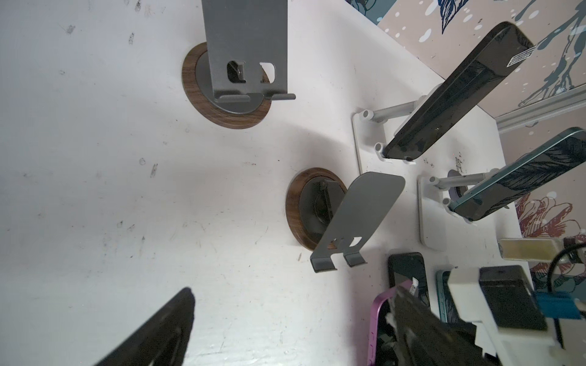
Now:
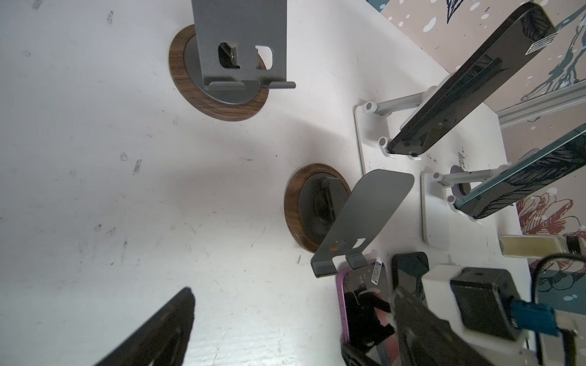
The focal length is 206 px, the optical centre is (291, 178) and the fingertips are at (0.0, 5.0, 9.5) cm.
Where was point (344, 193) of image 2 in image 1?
[341, 194]
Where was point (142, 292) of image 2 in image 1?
[157, 283]
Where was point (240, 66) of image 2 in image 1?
[246, 80]
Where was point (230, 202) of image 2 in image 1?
[236, 203]
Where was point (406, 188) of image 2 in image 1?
[398, 190]
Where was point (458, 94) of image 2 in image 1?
[451, 102]
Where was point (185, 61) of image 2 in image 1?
[196, 75]
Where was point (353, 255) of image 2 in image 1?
[351, 253]
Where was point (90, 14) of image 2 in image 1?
[114, 37]
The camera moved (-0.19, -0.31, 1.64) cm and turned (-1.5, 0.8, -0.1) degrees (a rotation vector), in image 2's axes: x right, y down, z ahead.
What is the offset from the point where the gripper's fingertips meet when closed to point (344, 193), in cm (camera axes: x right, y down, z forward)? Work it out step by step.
In image 1: (341, 194)
Lens distortion: small
Without the rotation = (341, 194) rotated by (1.5, -0.8, 0.1) degrees = (338, 189)
Disparity in x = 338 - 344 = -6 px, too small to triangulate
Estimated depth ≈ 21.7 cm
Right of the camera ≈ 5.5 cm
Down from the camera ≈ 1.4 cm
From the fingertips = (right, down, depth) - fingertips = (5.5, 1.4, 21.7) - (0.0, 5.0, 9.5) = (5.5, -3.6, 12.2) cm
Between the fingers? no
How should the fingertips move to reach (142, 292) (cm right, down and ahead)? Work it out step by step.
In image 1: (157, 283)
Lens distortion: small
Without the rotation = (157, 283) rotated by (1.5, -0.8, 0.1) degrees = (154, 277)
Disparity in y = 277 - 292 = -15 px
Pixels from centre = 277 - 178 = 99 px
Depth = (focal length * move down - pixels from centre * move ahead) / disparity = (206 * (-0.31) - 99 * 1.64) / (-15) = (-63.86 - 162.36) / (-15) = -226.22 / (-15) = 15.1 cm
Right of the camera ≈ -11.0 cm
Down from the camera ≈ 7.9 cm
From the fingertips = (right, down, depth) - fingertips = (-11.0, 7.9, 15.1) - (0.0, 5.0, 9.5) = (-11.0, 2.9, 5.6) cm
Between the fingers? no
